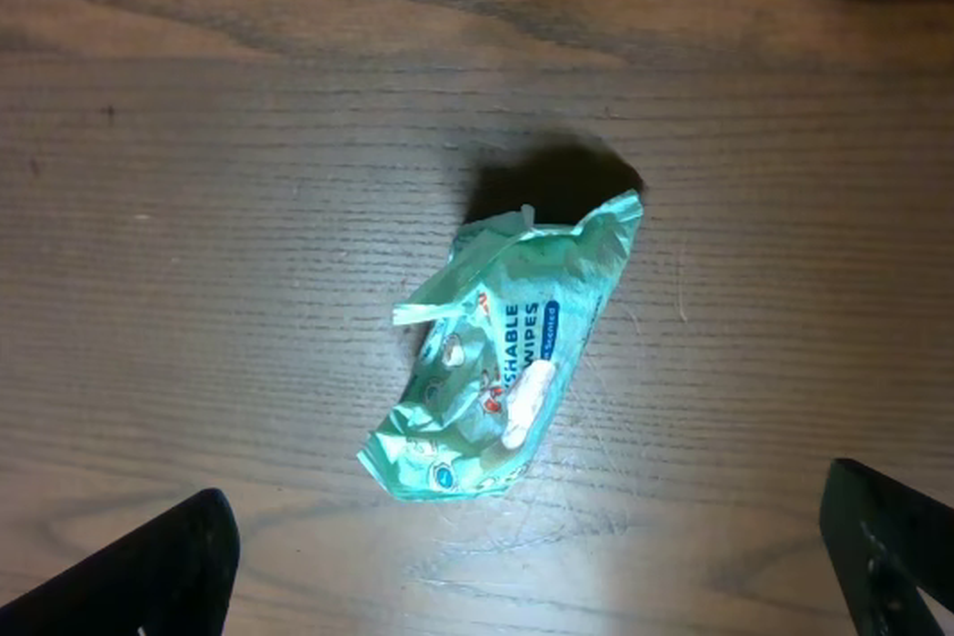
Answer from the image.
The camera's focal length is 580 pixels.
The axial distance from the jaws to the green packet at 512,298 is 2.8 in.
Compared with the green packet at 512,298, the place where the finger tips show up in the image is lower.
